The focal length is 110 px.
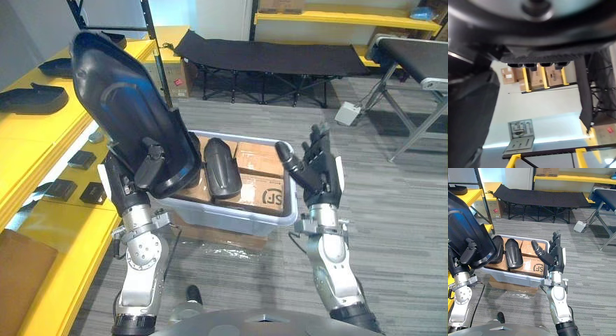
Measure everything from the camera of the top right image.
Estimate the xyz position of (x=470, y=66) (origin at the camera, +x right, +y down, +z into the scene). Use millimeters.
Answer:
(-30, -8, 50)

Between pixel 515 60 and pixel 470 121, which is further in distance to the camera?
pixel 515 60

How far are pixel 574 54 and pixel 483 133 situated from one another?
0.242 feet

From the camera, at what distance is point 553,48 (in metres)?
0.057

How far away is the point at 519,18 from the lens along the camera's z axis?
0.043 metres

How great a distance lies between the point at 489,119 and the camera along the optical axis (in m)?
0.068

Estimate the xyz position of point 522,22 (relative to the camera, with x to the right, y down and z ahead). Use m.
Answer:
(-0.004, -0.025, 0.044)

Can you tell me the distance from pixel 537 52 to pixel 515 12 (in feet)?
0.077

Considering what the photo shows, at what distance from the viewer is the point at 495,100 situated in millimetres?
68

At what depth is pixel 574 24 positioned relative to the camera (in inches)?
1.76

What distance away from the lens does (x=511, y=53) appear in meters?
0.062

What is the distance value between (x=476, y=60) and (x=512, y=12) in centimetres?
2.8

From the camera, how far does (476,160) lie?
0.067 m

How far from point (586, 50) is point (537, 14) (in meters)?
0.032

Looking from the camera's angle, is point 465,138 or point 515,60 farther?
point 515,60

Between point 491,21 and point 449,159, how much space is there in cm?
6.5

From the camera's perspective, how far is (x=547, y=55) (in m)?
0.066

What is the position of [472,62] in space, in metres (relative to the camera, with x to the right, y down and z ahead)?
(-0.029, -0.010, 0.051)

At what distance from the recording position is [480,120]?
2.29 inches

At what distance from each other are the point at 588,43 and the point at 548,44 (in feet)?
0.063
